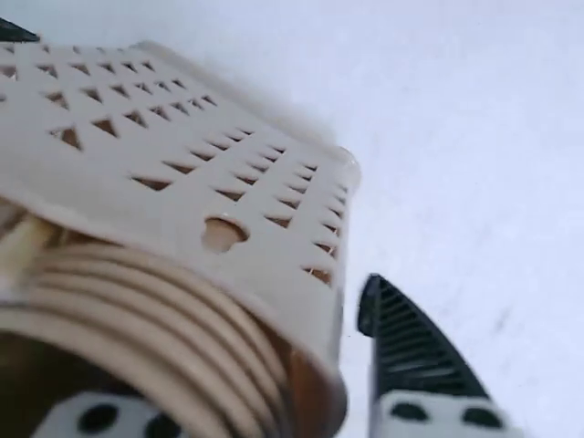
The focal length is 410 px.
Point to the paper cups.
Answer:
[138, 302]

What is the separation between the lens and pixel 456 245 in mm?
245

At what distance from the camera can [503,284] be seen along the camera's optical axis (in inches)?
9.71

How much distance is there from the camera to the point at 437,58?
0.241m

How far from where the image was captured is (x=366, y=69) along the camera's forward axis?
24.0 centimetres

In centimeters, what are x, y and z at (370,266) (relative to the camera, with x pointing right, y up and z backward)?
(4.1, -2.8, -24.2)

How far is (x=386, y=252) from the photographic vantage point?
0.796 feet

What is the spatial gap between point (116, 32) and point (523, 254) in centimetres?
26.9

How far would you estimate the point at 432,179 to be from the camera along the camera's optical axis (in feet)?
0.797

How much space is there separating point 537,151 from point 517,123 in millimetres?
20

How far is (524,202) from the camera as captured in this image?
246 millimetres

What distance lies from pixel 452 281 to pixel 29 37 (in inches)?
10.94

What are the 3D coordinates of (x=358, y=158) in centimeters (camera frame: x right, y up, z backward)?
(3.4, 3.6, -24.1)

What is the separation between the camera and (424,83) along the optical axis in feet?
0.792

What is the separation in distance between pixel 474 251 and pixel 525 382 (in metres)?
0.085
